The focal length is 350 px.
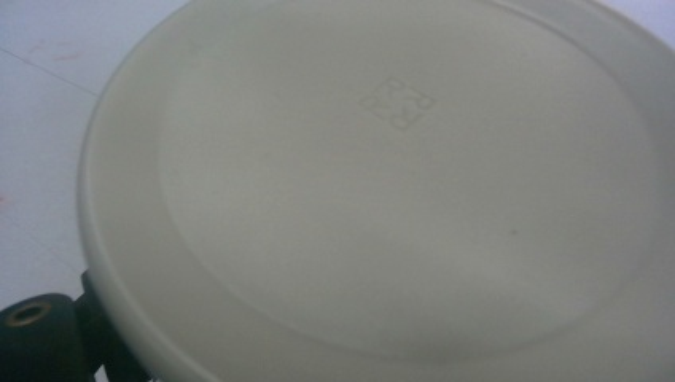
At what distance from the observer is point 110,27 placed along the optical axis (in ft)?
0.987

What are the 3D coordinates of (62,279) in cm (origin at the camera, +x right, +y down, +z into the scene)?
(-13.4, 4.3, 16.8)

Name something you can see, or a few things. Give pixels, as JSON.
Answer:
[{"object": "dish", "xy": [382, 198]}]

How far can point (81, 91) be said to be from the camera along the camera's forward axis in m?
0.251

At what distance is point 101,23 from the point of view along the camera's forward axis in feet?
1.004

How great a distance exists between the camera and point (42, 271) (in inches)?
6.71

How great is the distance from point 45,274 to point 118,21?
241 millimetres

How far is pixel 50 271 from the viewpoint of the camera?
17.0 centimetres

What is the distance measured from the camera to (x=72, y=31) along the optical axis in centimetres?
30.0

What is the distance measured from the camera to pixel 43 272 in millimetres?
170

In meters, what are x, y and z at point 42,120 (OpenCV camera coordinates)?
(-0.202, -0.048, 0.235)

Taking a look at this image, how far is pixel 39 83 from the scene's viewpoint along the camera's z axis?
0.850ft
